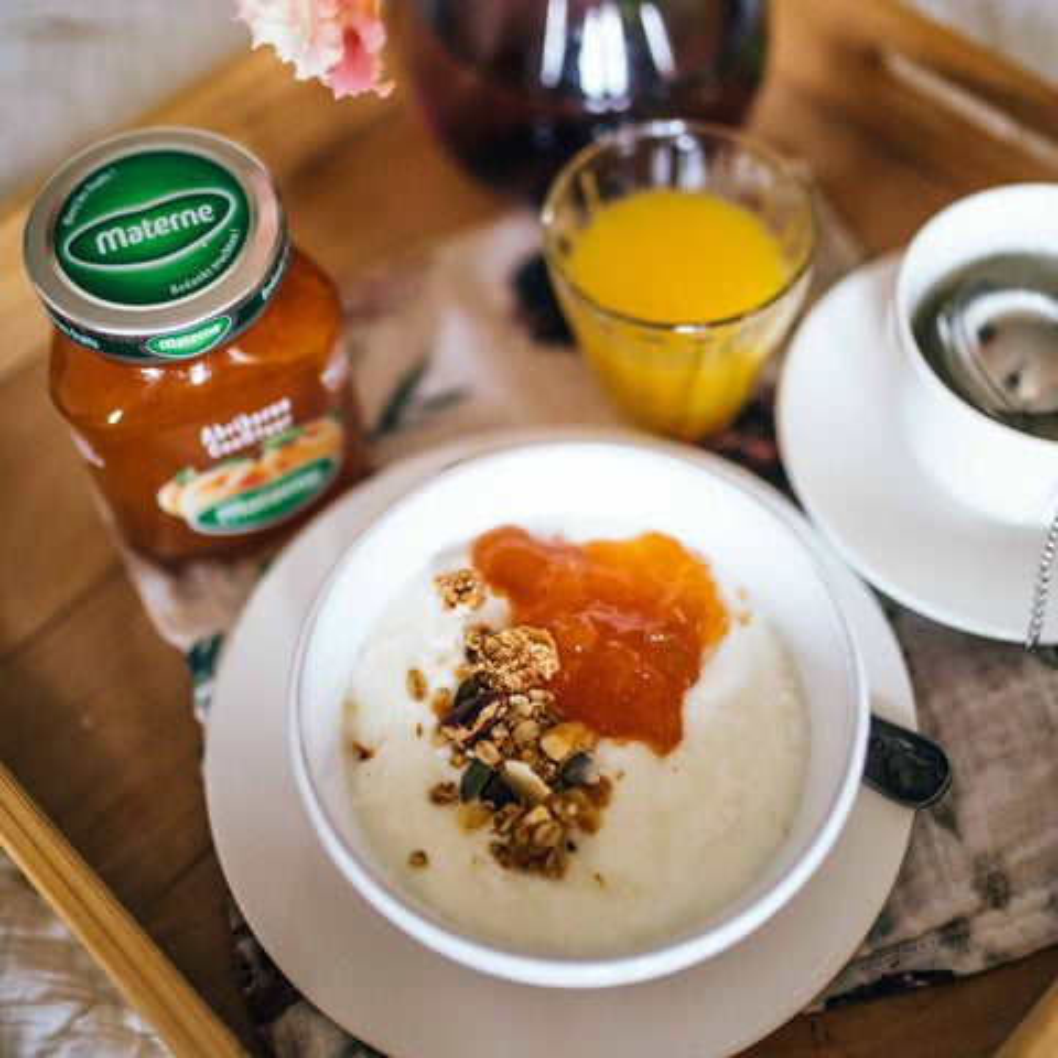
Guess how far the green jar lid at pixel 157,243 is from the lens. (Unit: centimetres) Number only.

46.1

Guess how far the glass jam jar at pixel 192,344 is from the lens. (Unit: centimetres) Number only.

45.4

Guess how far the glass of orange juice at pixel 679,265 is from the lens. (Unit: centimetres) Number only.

55.9

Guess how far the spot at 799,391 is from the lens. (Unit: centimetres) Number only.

53.3

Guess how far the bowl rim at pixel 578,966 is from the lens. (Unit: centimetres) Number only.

41.0

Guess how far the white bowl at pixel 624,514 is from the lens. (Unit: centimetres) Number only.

49.8

